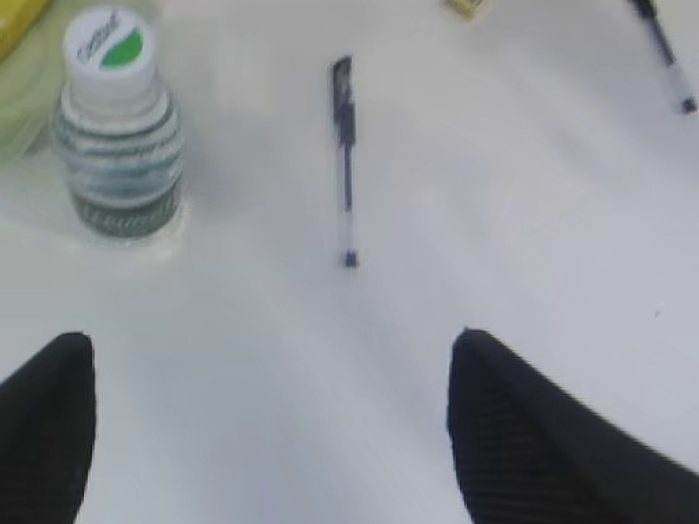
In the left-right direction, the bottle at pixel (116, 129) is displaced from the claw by 0.061 m to the left.
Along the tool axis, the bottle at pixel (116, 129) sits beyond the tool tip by 0.164 m.
